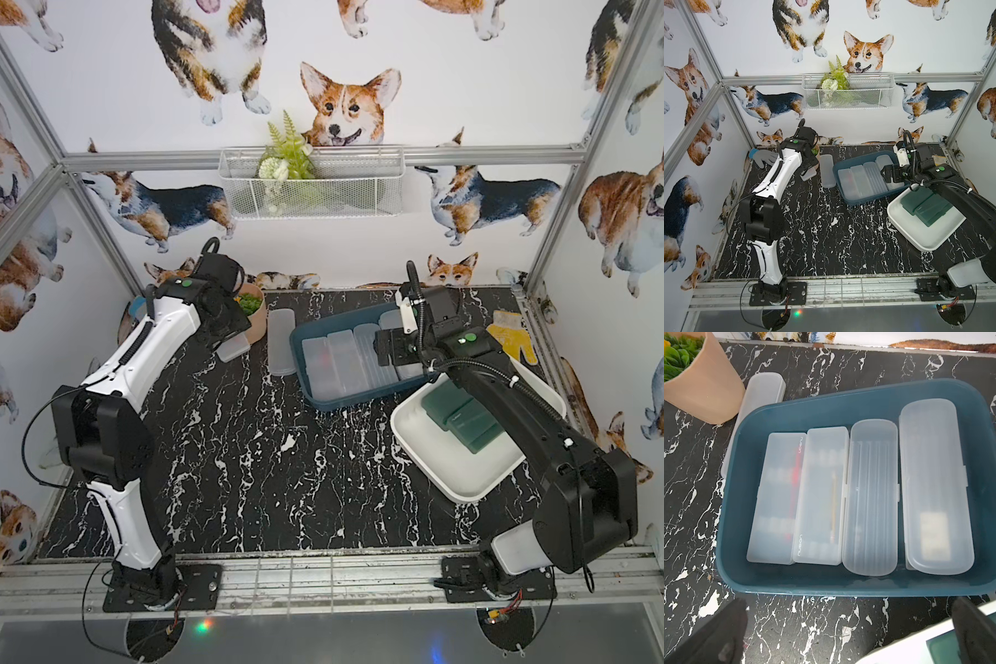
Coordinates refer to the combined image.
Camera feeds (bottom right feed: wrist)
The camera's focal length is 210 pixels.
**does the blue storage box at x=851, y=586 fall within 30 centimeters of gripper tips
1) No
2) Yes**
2) Yes

